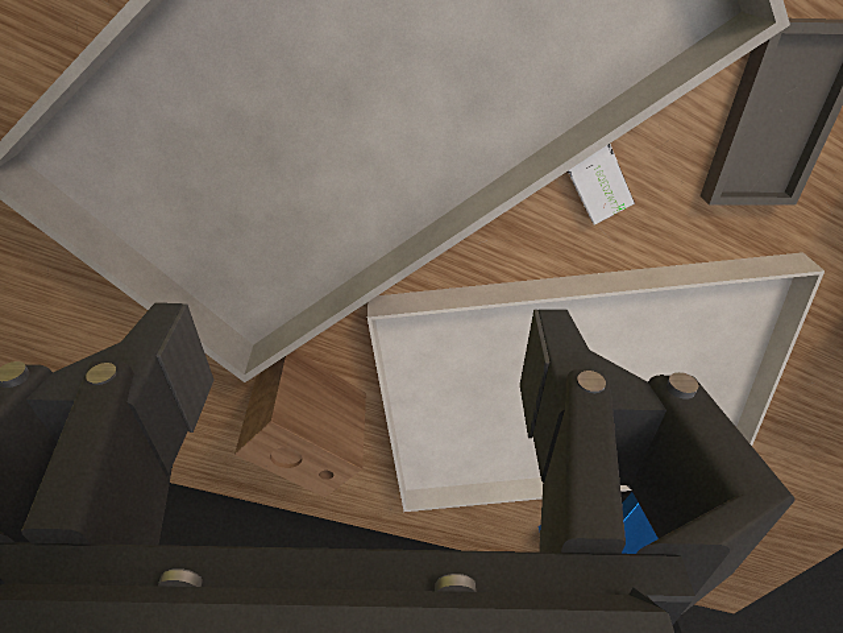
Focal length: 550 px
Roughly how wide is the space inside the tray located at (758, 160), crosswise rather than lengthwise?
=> roughly 5 cm
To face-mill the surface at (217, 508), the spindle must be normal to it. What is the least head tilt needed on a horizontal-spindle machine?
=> roughly 0 degrees
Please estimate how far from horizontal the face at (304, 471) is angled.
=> roughly 1 degree
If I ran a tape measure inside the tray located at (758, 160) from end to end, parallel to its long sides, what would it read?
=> roughly 9 cm
